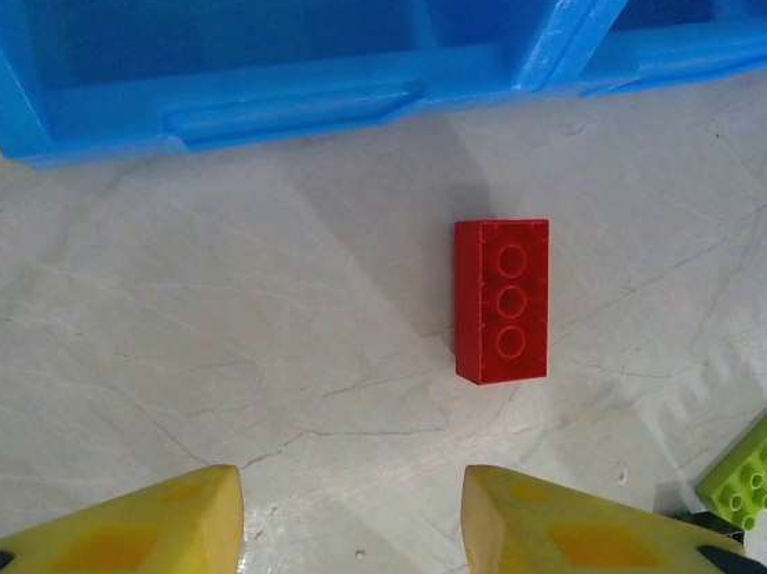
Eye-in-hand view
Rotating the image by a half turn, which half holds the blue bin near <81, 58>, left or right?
right
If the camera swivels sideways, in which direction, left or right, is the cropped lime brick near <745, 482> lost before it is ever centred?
left
